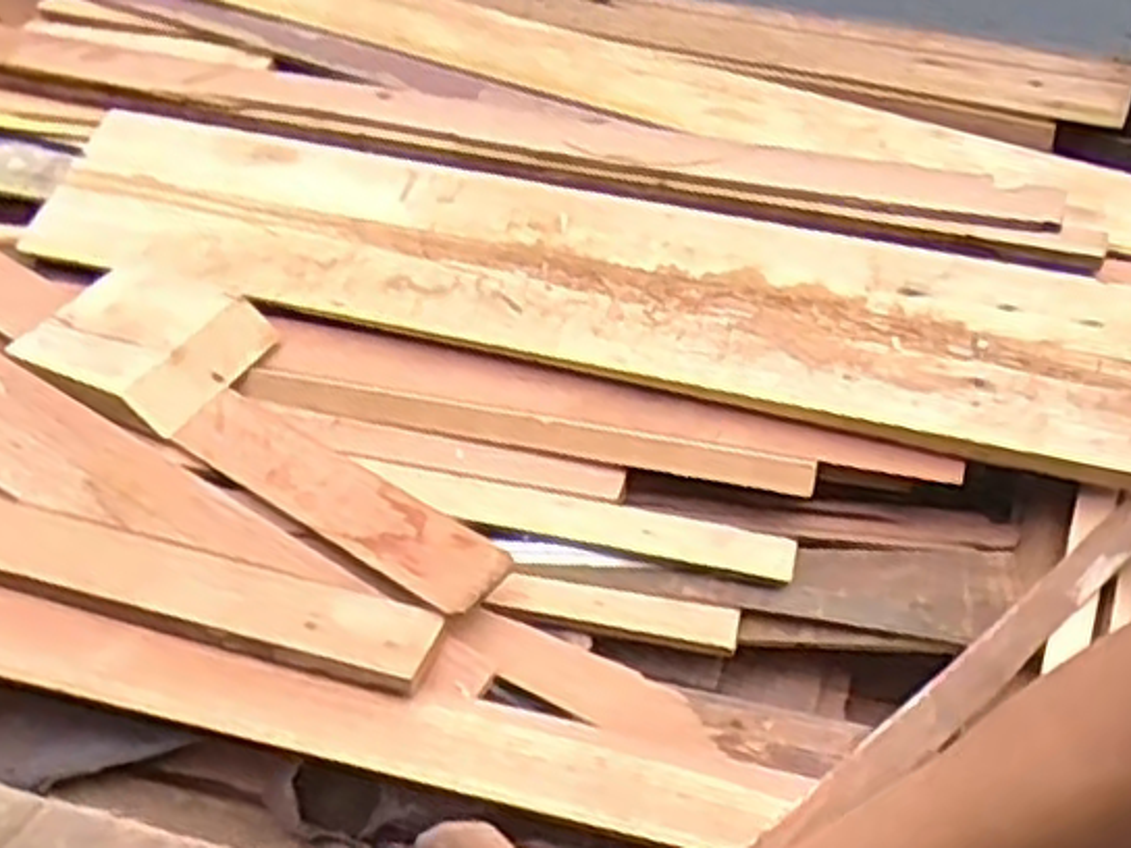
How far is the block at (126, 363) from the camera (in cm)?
73.7
